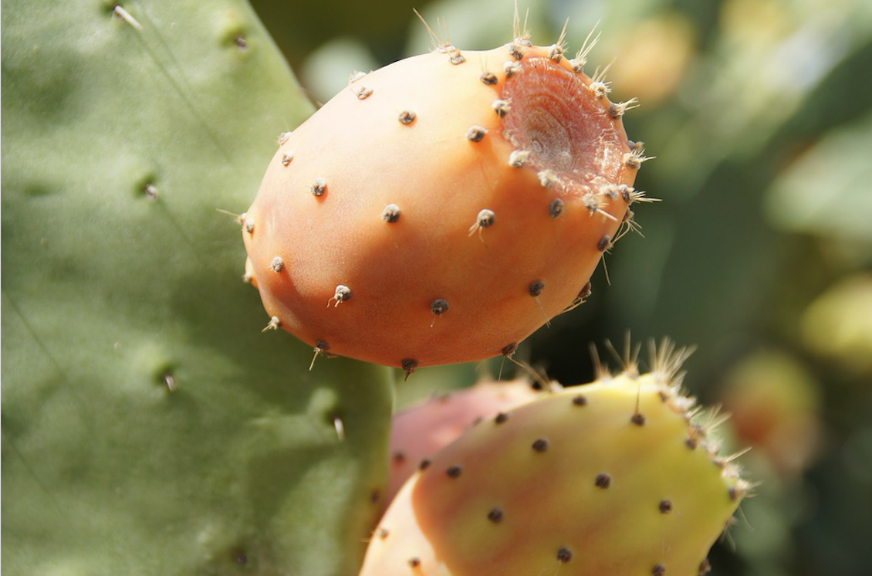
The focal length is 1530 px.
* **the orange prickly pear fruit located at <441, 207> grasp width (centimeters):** 5.2
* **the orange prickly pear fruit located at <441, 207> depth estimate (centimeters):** 25.0
